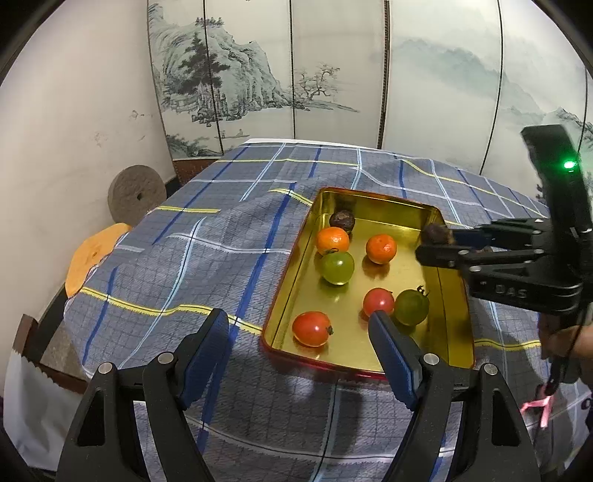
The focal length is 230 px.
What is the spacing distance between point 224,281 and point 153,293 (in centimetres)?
10.4

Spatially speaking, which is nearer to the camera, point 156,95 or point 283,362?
point 283,362

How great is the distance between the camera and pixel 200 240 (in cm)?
27.7

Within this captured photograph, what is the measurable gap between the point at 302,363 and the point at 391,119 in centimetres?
93.4

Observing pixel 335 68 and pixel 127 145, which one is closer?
pixel 335 68

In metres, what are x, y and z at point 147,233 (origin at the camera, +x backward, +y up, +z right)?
(-0.329, 0.031, -0.257)

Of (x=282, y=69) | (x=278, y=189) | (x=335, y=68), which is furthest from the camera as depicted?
(x=282, y=69)

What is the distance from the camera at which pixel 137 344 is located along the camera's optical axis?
186 millimetres

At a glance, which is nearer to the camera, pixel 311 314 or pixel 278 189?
pixel 311 314

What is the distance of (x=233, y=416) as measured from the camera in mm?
144

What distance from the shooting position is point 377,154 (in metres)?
0.55

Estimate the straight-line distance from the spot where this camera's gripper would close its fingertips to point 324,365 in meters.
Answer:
0.05

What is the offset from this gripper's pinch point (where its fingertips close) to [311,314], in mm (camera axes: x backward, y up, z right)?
(-61, -20, 12)

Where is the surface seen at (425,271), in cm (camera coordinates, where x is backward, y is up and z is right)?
(-25.5, -2.7, 16.3)

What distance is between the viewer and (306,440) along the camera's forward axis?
129 mm

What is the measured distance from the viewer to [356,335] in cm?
20.4

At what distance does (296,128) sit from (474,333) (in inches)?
46.50

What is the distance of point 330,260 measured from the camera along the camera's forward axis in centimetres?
23.2

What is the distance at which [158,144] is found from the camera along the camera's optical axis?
132.9 cm

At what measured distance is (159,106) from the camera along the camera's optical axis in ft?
3.76

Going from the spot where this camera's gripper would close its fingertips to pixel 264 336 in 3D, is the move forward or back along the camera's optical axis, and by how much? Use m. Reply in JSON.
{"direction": "forward", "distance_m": 0.025}

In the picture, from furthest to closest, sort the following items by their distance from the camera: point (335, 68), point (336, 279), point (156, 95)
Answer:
1. point (156, 95)
2. point (335, 68)
3. point (336, 279)

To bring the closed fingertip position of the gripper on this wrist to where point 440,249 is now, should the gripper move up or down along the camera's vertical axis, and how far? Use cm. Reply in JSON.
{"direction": "up", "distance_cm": 3.6}

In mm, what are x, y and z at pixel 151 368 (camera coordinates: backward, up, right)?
(-62, -42, -53)

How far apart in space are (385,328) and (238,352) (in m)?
0.14

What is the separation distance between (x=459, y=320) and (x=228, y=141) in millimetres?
1440

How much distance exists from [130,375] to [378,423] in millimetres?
172
